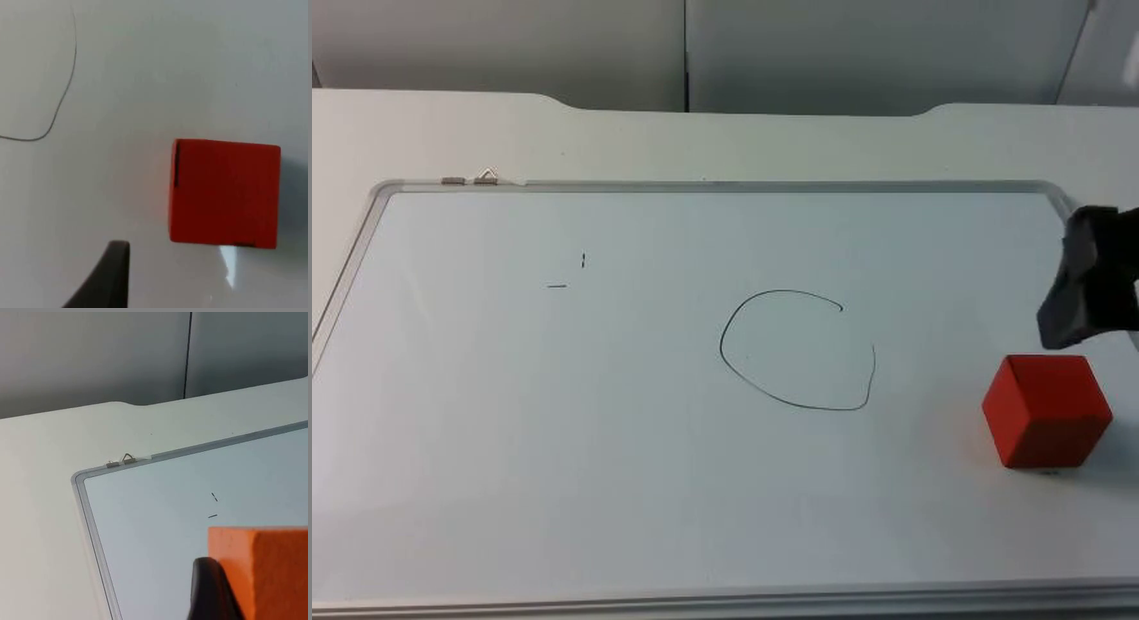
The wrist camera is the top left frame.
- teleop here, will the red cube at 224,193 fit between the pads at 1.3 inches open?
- nope
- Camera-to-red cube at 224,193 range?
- 7.4 inches
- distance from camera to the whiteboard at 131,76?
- 9.7 inches
